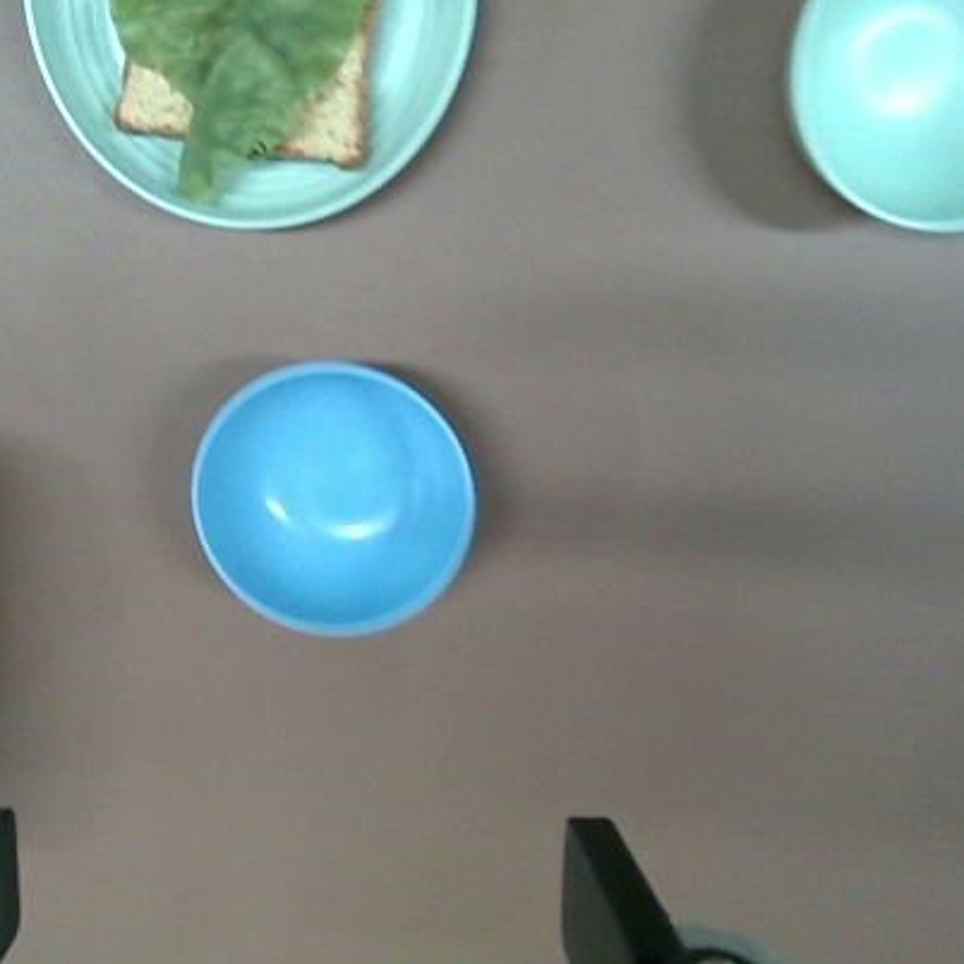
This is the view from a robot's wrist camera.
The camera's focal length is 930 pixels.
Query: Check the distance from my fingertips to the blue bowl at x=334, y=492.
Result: 0.328 m.
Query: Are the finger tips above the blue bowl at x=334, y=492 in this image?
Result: No.
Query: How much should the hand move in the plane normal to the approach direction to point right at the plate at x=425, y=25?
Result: Right by 0.043 m and up by 0.260 m.
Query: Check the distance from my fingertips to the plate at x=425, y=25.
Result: 0.380 m.
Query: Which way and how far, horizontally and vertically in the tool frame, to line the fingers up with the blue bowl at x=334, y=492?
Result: Right by 0.001 m and up by 0.046 m.
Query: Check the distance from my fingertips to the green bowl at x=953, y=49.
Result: 0.447 m.
